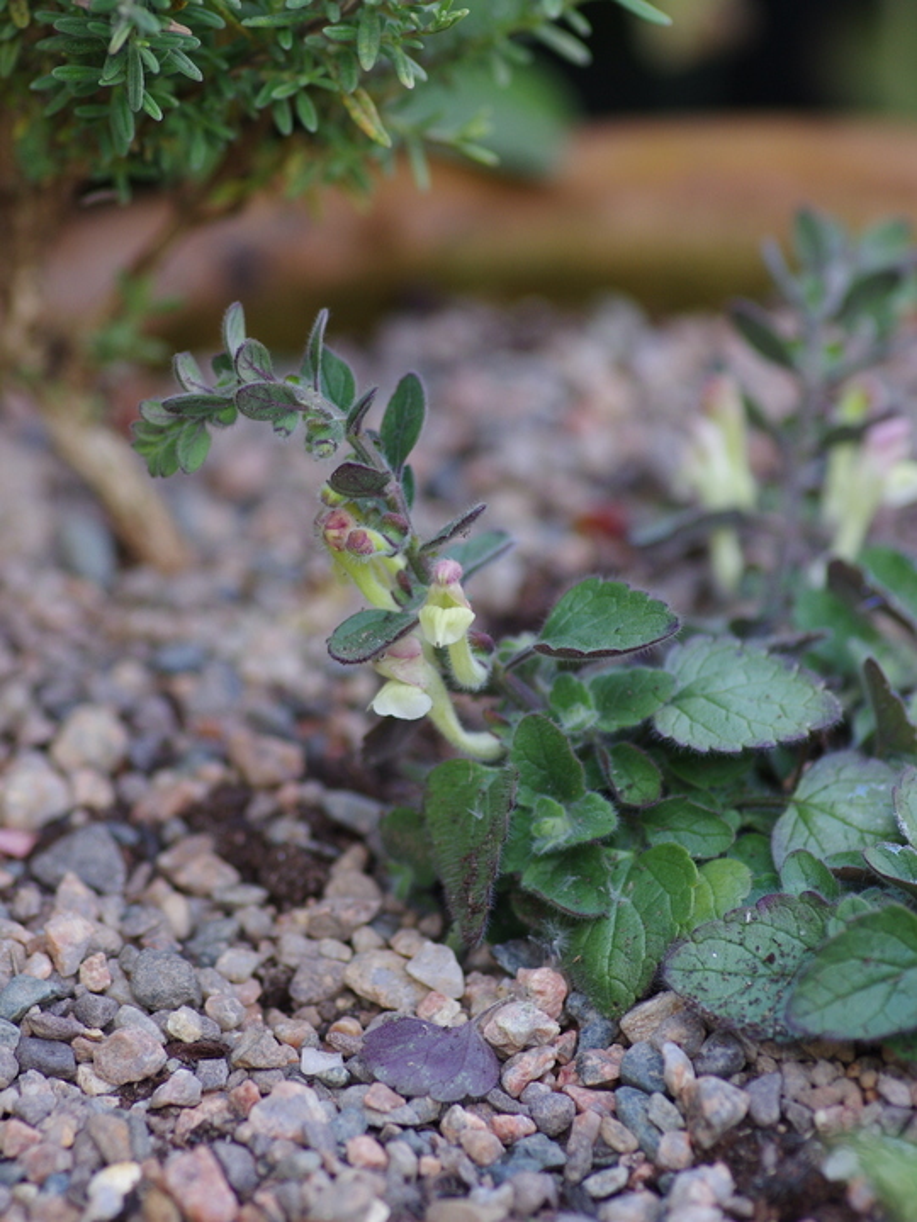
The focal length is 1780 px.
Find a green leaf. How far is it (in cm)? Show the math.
Location: (739, 698)
Opposite edges: (675, 691), (839, 708)
Apparent size = √((839 - 675)² + (708 - 691)²) = 165 px
Real size ≈ 2.1 cm
Depth = focal length × real size / apparent size = 1780 × 2.1 / 165 = 22.7 cm
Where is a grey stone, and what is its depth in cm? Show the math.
Location: (84, 861)
Opposite edges: (34, 857), (123, 861)
Apparent size = √((123 - 34)² + (861 - 857)²) = 89 px
Real size ≈ 1.2 cm
Depth = focal length × real size / apparent size = 1780 × 1.2 / 89 = 24.0 cm
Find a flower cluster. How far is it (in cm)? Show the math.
Location: (430, 633)
Opposite edges: (328, 487), (484, 759)
Apparent size = √((484 - 328)² + (759 - 487)²) = 314 px
Real size ≈ 3.8 cm
Depth = focal length × real size / apparent size = 1780 × 3.8 / 314 = 21.5 cm
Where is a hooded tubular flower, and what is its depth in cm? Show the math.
Location: (722, 472)
Opposite edges: (719, 375), (727, 591)
Apparent size = √((727 - 719)² + (591 - 375)²) = 216 px
Real size ≈ 3.7 cm
Depth = focal length × real size / apparent size = 1780 × 3.7 / 216 = 30.5 cm
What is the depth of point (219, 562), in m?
0.33
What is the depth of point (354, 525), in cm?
21.3
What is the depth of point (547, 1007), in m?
0.22
